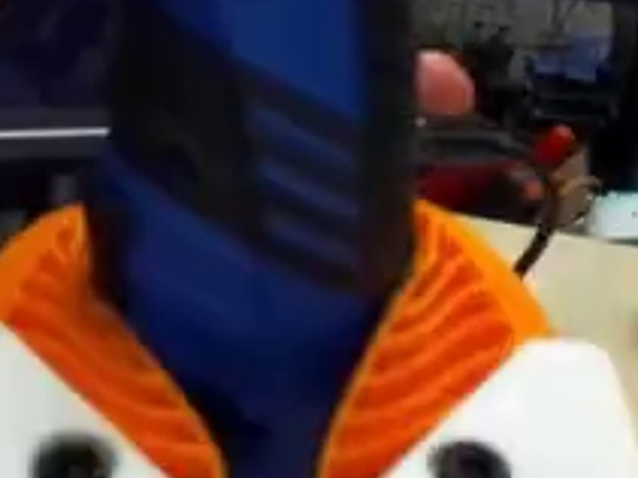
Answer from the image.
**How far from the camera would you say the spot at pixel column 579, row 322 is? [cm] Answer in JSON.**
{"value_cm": 79}

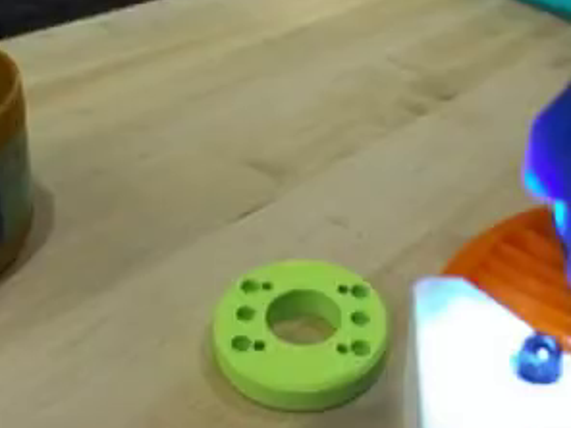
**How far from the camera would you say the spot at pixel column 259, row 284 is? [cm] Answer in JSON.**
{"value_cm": 37}

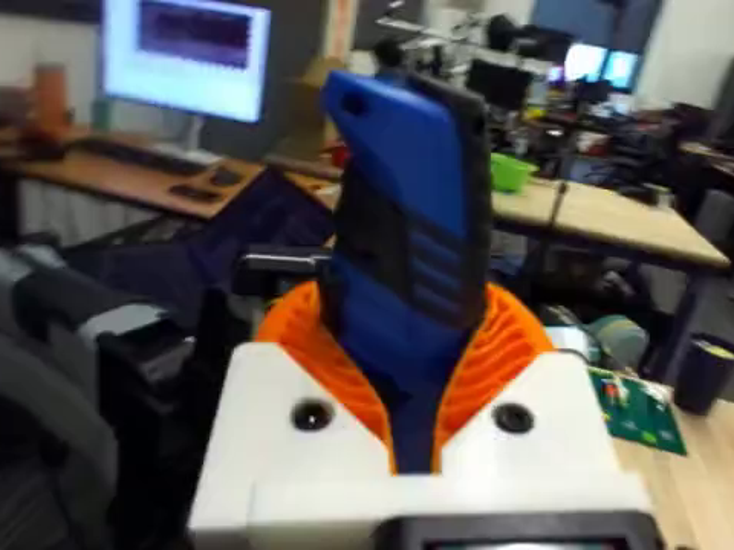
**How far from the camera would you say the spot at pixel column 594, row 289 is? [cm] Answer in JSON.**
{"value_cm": 253}

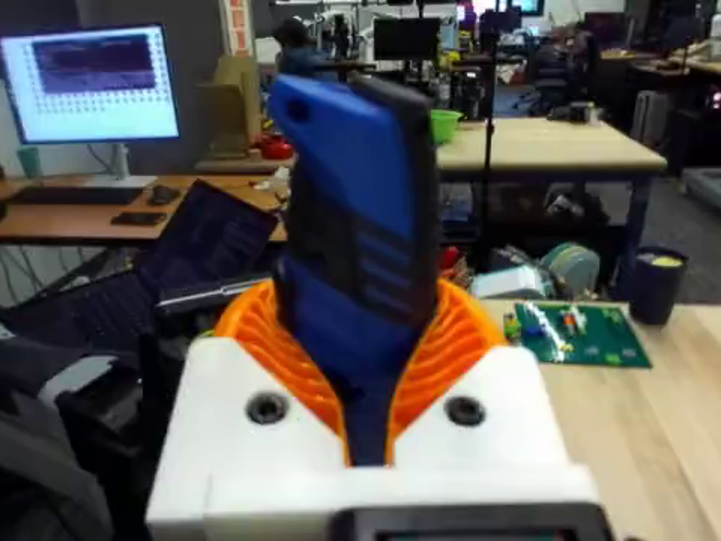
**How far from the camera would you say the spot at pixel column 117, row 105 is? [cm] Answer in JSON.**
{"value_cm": 172}

